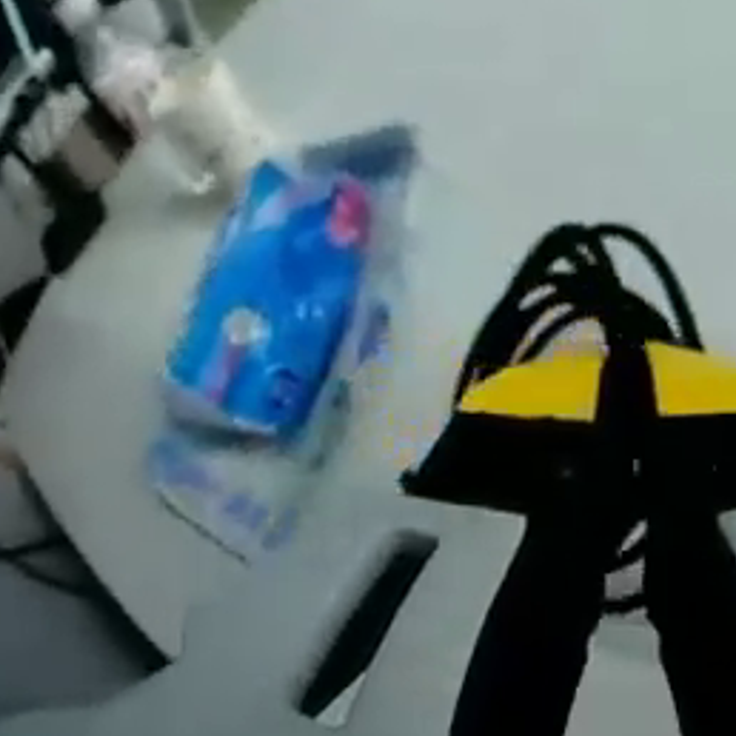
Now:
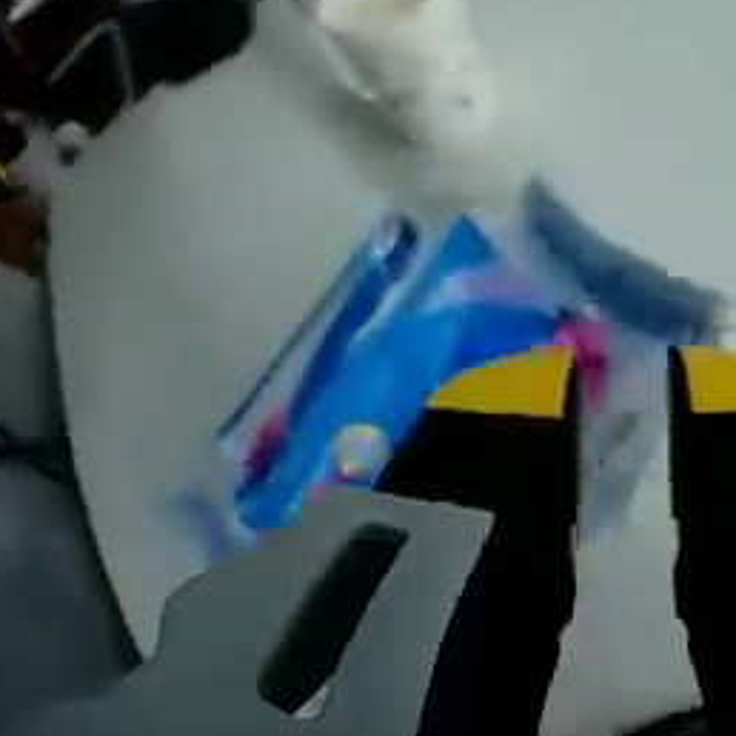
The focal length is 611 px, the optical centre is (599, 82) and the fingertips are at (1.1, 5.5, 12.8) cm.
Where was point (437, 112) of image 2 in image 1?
[241, 154]
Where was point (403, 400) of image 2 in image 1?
[256, 289]
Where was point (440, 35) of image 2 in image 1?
[226, 101]
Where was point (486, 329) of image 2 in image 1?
[295, 228]
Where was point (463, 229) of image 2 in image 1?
[260, 170]
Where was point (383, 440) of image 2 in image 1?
[261, 320]
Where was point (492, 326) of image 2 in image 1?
[299, 224]
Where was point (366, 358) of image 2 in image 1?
[227, 271]
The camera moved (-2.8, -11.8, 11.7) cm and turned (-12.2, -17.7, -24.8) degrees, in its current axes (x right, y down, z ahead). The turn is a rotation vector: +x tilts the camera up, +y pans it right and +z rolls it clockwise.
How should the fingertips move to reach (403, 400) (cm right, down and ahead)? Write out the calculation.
In image 1: (256, 289)
Lens distortion: too large to triangulate
Depth by eye ≈ 16.4 cm
Right of the camera ≈ -6.1 cm
Down from the camera ≈ 9.9 cm
Offset = (right, down, depth) - fingertips = (-6.1, 9.9, 16.4) - (1.1, 5.5, 12.8) = (-7.2, 4.4, 3.6) cm
Would the fingertips close on that exact spot? no
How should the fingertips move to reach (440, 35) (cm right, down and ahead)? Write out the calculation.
In image 1: (226, 101)
Lens distortion: too large to triangulate
Depth by eye ≈ 24.5 cm
Right of the camera = (x - centre x) · depth / focal length = (440 - 599) · 24.5 / 611 = -6.4 cm
Down from the camera = (y - centre y) · depth / focal length = (35 - 82) · 24.5 / 611 = -1.9 cm
Offset = (right, down, depth) - fingertips = (-6.4, -1.9, 24.5) - (1.1, 5.5, 12.8) = (-7.5, -7.4, 11.7) cm
Would the fingertips close on that exact spot? no
